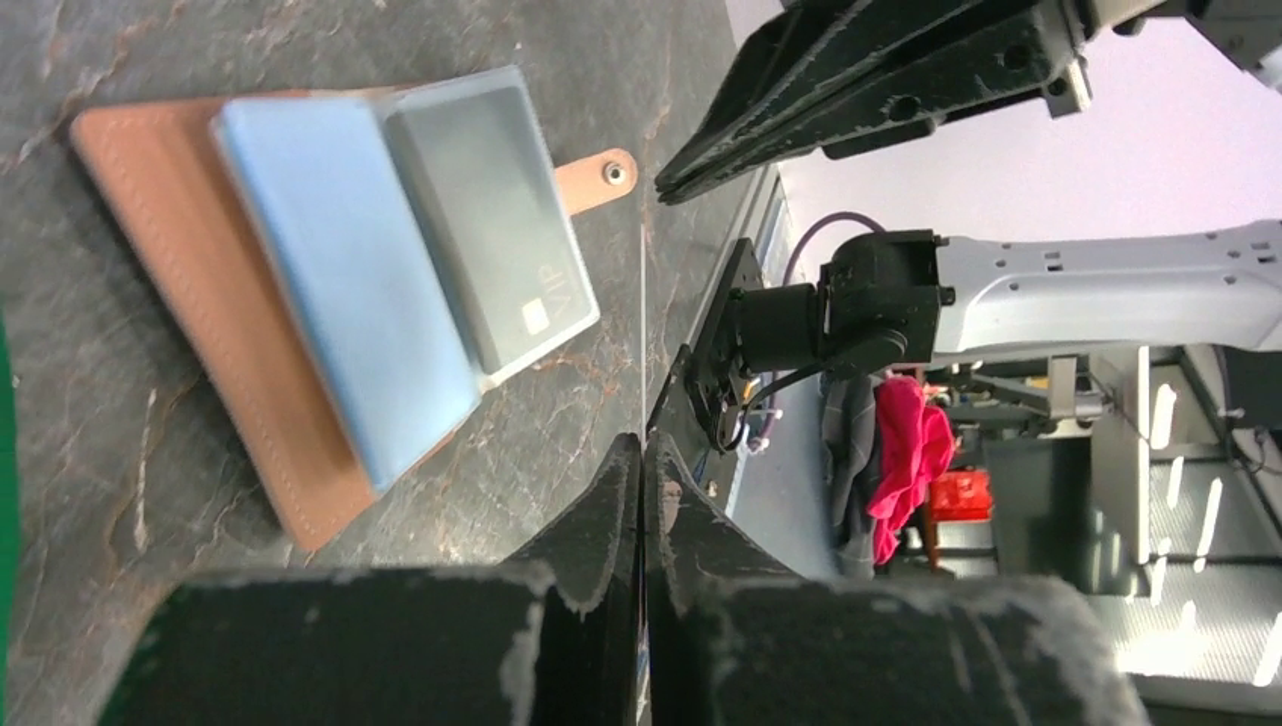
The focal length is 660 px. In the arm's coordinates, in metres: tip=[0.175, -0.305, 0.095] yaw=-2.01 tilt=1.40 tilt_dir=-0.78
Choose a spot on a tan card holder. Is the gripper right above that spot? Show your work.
Tan card holder: at (144, 144)
Spot straight below the gripper: (426, 468)
Error right in the picture ≈ -0.079 m
Error up in the picture ≈ 0.053 m
Picture right, in the arm's axes = (cos(yaw), sin(yaw)) = (cos(-2.01), sin(-2.01)) = (-0.425, -0.905)
Picture up, in the arm's axes = (-sin(yaw), cos(yaw)) = (0.905, -0.425)
Move = error right * picture right + error up * picture up = -0.079 * (-0.425, -0.905) + 0.053 * (0.905, -0.425) = (0.082, 0.049) m
Target = tip + move = (0.175, -0.305) + (0.082, 0.049) = (0.257, -0.256) m
Distance to move = sqrt(0.082^2 + 0.049^2) = 0.096 m
Lined up (within 0.02 m)? 0.096 >= 0.02, so no
